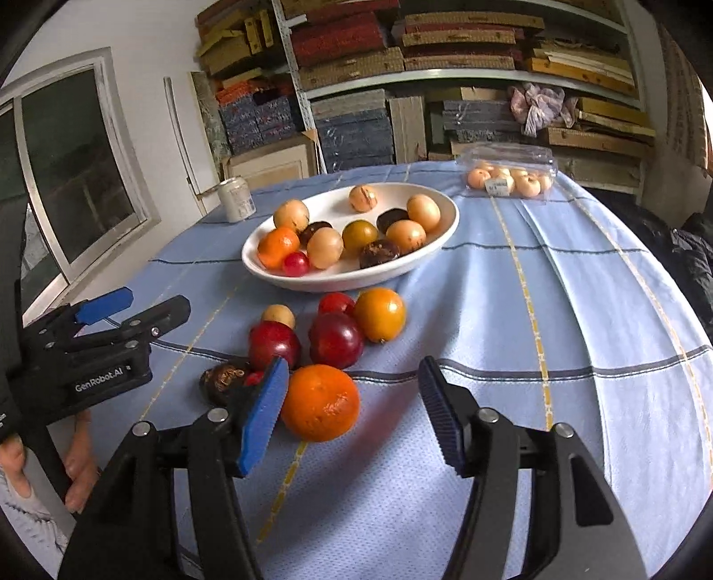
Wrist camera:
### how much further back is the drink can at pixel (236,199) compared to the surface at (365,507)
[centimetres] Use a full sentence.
The distance from the camera to the drink can at pixel (236,199) exceeds that to the surface at (365,507) by 37.9 centimetres.

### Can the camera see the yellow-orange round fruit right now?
yes

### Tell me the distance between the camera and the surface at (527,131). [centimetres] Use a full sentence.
Seen from the camera, the surface at (527,131) lies at a depth of 85.9 centimetres.

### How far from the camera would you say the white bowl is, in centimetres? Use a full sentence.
The estimated depth of the white bowl from the camera is 21.4 centimetres.

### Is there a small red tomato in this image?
yes

